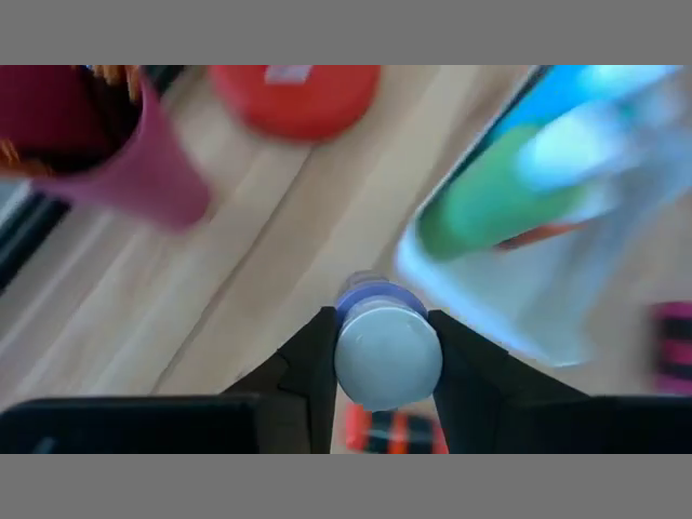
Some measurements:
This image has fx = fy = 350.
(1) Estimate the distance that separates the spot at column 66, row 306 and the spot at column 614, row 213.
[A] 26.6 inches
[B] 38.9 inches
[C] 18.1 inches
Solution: [C]
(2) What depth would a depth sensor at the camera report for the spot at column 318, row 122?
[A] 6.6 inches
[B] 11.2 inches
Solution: [B]
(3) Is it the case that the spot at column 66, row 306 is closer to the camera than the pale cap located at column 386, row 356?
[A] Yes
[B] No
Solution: [B]
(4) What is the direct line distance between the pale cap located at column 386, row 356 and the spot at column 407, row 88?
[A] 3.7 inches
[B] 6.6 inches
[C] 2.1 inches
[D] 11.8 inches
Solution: [D]
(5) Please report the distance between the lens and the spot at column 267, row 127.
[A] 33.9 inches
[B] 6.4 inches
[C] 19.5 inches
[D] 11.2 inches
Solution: [D]
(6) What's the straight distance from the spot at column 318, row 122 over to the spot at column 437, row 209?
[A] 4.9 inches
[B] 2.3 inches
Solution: [A]
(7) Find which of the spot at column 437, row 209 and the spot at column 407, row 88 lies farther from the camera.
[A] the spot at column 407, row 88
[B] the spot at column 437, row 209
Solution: [A]
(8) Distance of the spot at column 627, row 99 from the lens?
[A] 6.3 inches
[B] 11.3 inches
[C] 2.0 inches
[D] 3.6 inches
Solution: [A]
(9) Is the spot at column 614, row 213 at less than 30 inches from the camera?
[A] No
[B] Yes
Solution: [B]
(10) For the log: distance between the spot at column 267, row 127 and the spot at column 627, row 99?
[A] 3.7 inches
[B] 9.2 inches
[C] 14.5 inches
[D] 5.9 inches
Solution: [B]
